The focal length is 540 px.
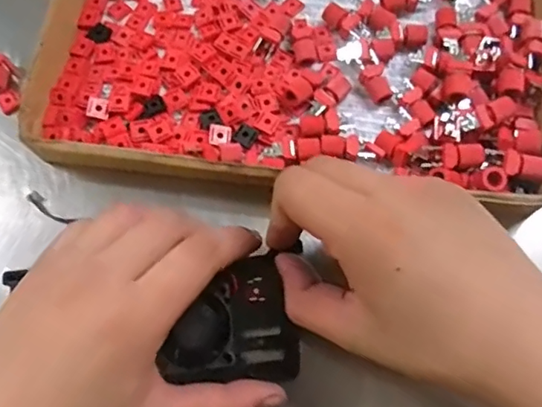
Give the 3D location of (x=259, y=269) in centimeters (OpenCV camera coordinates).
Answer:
(-0.6, 3.5, 29.5)

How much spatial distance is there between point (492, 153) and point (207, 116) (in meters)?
0.172

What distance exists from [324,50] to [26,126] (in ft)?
0.634

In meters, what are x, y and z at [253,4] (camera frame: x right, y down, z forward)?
(-0.012, -0.139, 0.366)

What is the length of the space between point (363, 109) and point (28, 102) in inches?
8.22

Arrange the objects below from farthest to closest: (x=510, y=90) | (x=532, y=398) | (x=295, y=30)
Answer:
(x=295, y=30) → (x=510, y=90) → (x=532, y=398)

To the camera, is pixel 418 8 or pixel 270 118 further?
pixel 418 8

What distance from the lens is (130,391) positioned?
0.232 m

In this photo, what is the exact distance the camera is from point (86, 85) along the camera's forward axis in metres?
0.346

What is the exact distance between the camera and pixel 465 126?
0.316 meters

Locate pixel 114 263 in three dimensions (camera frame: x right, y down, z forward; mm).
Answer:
(-70, 26, 243)

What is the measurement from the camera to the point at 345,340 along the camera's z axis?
0.248 meters

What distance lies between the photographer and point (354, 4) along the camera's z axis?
1.199 ft

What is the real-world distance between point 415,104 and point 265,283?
145 millimetres

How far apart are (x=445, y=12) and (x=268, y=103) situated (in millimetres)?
135

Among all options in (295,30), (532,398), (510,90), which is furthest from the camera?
(295,30)

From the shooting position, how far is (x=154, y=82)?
34.5 centimetres

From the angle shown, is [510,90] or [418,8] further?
[418,8]

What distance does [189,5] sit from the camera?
0.370m

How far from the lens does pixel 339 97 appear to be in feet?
1.116

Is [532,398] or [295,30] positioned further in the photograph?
[295,30]

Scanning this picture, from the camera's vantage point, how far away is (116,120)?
1.106 feet

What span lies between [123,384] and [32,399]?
36mm
